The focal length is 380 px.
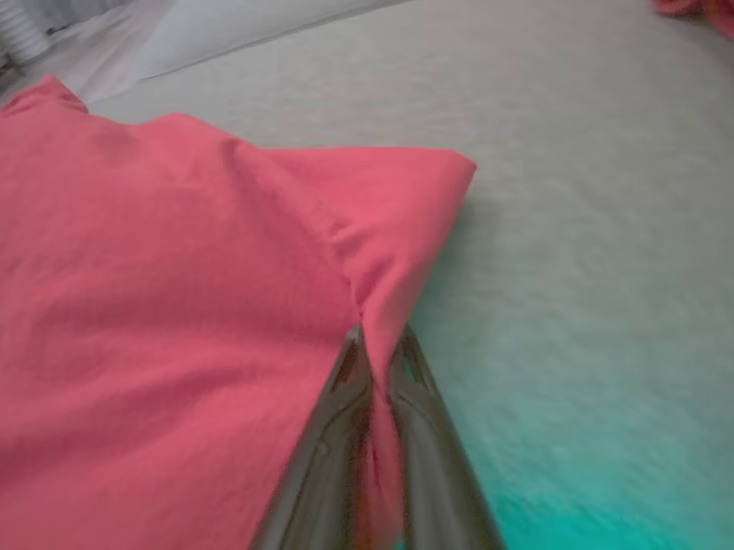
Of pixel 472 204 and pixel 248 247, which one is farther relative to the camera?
pixel 472 204

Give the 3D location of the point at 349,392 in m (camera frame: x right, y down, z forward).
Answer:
(-0.004, 0.024, 0.075)

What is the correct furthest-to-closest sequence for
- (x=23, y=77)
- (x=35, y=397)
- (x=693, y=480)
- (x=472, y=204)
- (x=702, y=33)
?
1. (x=23, y=77)
2. (x=702, y=33)
3. (x=472, y=204)
4. (x=35, y=397)
5. (x=693, y=480)

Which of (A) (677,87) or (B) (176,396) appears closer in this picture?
(B) (176,396)

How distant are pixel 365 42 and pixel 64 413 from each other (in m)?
0.250

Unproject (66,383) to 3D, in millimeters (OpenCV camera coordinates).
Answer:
(-76, 27, 94)

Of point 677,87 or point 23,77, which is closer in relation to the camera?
point 677,87

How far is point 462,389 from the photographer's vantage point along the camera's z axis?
0.305 ft

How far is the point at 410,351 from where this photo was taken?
0.285 feet

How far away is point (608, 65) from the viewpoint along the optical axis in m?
0.169

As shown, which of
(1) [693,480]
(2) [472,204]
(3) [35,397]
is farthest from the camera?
(2) [472,204]

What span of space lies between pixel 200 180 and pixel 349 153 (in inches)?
1.86

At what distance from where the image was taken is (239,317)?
0.330 feet

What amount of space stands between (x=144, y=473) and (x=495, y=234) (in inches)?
4.44

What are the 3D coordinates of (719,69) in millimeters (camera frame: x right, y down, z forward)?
(146, -86, 152)

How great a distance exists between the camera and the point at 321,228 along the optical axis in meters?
0.109

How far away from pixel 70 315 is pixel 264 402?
0.060 m

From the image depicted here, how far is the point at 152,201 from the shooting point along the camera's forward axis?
114 mm

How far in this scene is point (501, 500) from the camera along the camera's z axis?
77mm

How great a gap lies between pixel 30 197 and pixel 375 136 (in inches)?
4.88

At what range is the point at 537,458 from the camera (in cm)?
8.0

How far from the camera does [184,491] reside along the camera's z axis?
0.248ft

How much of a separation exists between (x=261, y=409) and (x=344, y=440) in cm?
2.7
